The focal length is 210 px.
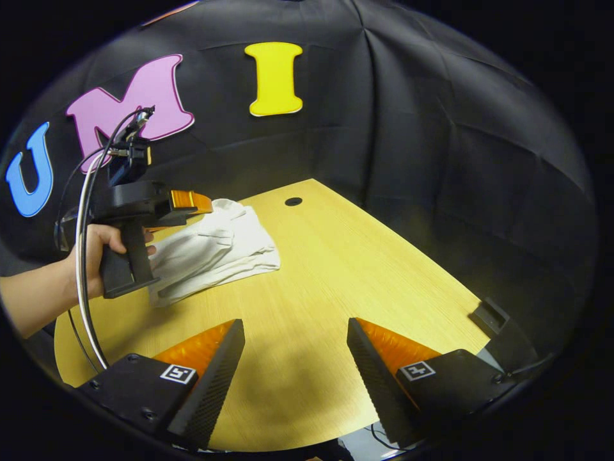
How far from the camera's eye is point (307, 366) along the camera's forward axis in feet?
0.733

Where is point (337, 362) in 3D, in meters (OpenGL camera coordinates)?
(0.047, -0.203, -0.225)

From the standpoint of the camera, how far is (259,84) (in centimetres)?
45.3

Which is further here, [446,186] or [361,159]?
[361,159]

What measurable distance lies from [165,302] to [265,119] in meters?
0.633

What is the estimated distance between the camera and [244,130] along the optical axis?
1.764 feet

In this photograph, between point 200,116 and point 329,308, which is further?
point 200,116

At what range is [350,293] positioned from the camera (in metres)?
0.327

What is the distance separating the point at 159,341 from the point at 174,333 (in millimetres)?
41

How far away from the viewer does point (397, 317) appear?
0.269 meters

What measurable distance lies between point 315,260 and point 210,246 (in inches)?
9.41

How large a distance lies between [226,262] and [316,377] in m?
0.318

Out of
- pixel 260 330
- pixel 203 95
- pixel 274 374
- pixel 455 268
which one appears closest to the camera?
pixel 274 374

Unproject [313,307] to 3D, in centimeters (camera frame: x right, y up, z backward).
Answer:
(1.3, -14.2, -31.3)

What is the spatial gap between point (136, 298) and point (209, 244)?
0.856 ft

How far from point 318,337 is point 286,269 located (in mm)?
174

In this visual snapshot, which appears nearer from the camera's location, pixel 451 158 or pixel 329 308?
pixel 329 308

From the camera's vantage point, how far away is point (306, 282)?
0.365 m

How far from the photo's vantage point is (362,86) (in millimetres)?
559

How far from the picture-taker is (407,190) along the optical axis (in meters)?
0.699

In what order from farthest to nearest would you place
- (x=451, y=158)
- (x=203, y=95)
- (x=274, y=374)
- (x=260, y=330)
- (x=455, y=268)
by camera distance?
(x=455, y=268) → (x=451, y=158) → (x=203, y=95) → (x=260, y=330) → (x=274, y=374)

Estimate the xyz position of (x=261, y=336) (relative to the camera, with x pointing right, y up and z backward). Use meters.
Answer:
(-0.068, -0.187, -0.273)

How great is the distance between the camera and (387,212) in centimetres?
80.5
